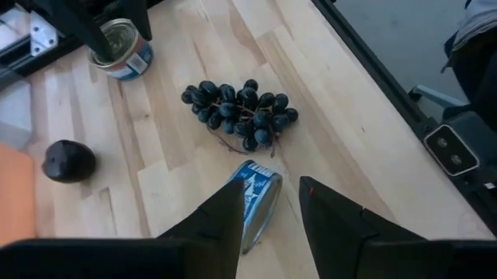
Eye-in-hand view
Which side edge, left or right, would the dark fruit @ x=70, y=163 leave the frame through if it took the shortest horizontal path out?
A: right
B: left
B
With respect to the dark fruit @ x=70, y=163, does a leftward slide of the gripper in the camera image move it away from it or toward it?
A: away from it
B: toward it
B
